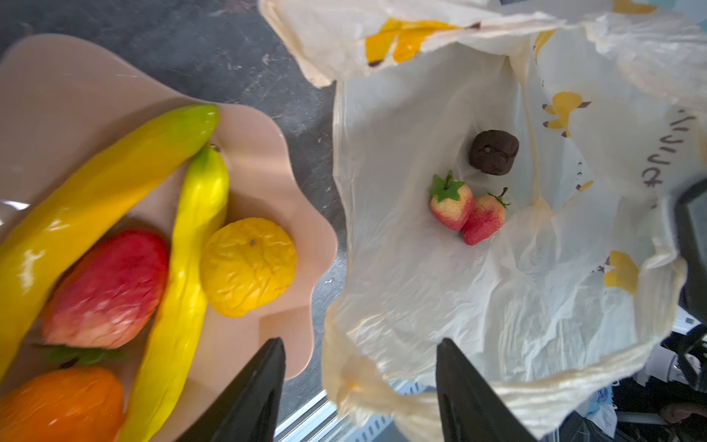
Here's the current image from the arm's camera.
Which of the dark brown fruit located at (493, 151) or the big red strawberry located at (107, 287) could be slid right, as the camera sees it, without getting any closer to the other?
=> The dark brown fruit.
If the dark brown fruit located at (493, 151) and the yellow-orange fruit located at (248, 266) swapped places, on which side of the yellow-orange fruit located at (248, 266) would the dark brown fruit located at (493, 151) then be in the image, left or right?
=> Left.
If a depth image from this camera shows near things brighter, would the big red strawberry located at (107, 287) appear brighter than the dark brown fruit located at (493, 151)?
=> Yes.
If the picture were gradually cropped from its left side, which of the yellow-orange fruit located at (248, 266) or the big red strawberry located at (107, 287) would survive longer?
=> The yellow-orange fruit.
